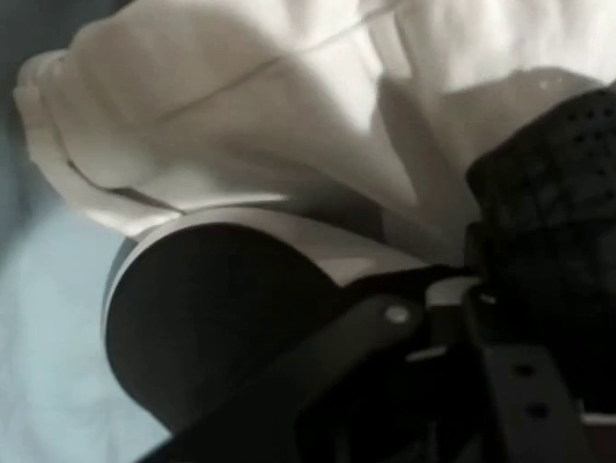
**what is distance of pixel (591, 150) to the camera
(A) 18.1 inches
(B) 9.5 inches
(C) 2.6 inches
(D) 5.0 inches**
D

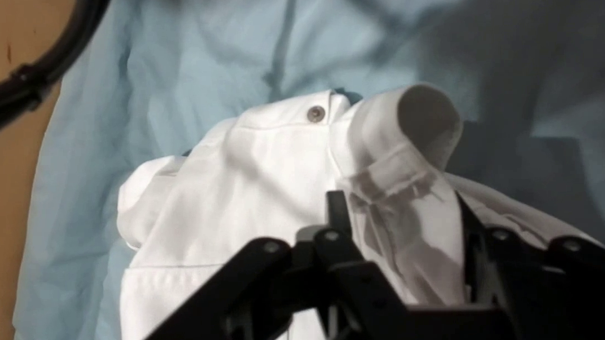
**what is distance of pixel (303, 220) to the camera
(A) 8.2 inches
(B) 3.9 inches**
A

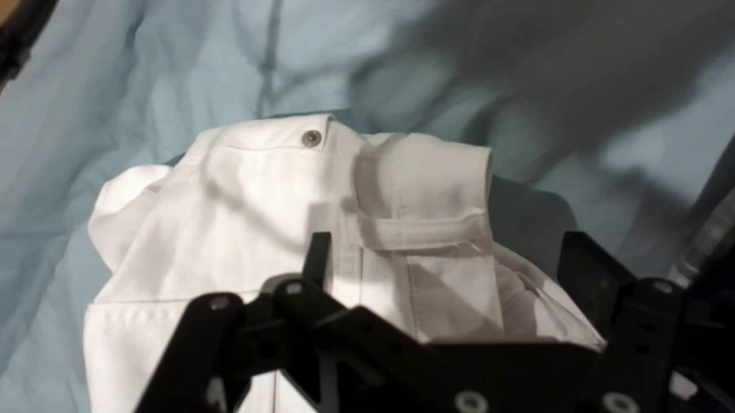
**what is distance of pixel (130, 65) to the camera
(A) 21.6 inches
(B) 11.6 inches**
B

